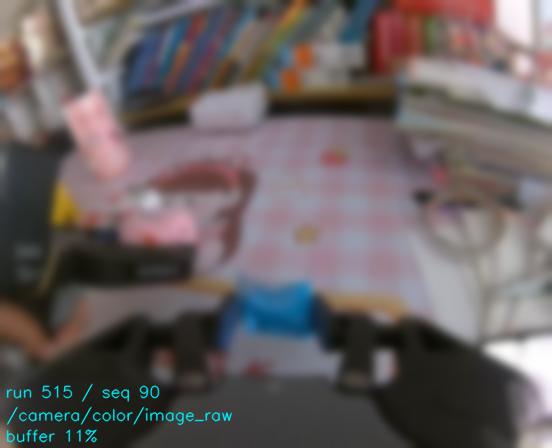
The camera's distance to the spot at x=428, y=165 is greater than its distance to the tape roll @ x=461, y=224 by eight centimetres.
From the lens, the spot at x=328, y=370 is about seventeen centimetres away.
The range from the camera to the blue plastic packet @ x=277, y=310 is thirteen centimetres.
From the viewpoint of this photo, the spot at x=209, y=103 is forty-three centimetres away.
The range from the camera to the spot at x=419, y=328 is eight centimetres.
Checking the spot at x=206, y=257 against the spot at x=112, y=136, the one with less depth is the spot at x=206, y=257.
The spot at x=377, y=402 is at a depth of five centimetres.
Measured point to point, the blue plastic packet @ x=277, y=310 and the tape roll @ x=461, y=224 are twenty-one centimetres apart.
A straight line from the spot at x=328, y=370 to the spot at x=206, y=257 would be fifteen centimetres long.
